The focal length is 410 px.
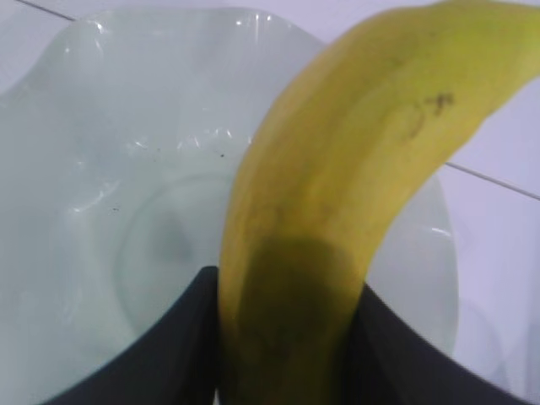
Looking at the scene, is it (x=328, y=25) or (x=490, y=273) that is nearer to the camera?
(x=328, y=25)

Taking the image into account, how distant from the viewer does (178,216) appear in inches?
8.11

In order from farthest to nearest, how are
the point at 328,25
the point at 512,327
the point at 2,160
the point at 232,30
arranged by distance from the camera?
1. the point at 512,327
2. the point at 328,25
3. the point at 232,30
4. the point at 2,160

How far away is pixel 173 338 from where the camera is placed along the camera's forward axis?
81 mm

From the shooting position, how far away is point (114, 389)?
0.212 ft

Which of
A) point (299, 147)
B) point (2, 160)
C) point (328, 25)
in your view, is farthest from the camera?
point (328, 25)

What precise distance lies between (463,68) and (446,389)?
6.1cm

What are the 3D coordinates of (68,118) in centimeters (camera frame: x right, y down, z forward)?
(-9.2, -3.2, 19.1)

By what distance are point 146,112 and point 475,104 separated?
155 mm

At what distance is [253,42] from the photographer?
0.694 ft

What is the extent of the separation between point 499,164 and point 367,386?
0.937 feet

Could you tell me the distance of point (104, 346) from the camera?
0.188m

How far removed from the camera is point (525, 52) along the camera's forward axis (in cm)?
9.4

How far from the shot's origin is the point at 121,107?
0.199 meters

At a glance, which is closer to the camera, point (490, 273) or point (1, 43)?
point (1, 43)

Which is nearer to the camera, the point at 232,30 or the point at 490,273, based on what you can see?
the point at 232,30

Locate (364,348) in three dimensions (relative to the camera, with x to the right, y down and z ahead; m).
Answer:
(0.020, 0.033, 0.087)

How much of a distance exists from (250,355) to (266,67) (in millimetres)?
159

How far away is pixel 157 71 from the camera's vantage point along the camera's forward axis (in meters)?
0.208

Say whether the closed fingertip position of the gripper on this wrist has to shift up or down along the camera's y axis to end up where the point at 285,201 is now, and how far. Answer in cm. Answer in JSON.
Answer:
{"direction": "up", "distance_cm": 2.9}

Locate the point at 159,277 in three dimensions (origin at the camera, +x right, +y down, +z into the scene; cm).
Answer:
(-5.3, 4.2, 19.8)

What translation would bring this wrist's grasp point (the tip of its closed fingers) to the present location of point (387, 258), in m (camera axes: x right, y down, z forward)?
(0.059, 0.005, 0.098)

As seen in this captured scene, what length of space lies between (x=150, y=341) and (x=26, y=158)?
141 mm

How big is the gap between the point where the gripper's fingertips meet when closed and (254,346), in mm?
32

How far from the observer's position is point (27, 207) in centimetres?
18.3

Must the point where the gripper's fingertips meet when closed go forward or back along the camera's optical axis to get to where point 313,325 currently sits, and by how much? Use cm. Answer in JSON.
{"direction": "back", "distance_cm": 3.2}

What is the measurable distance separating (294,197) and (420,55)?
0.127ft
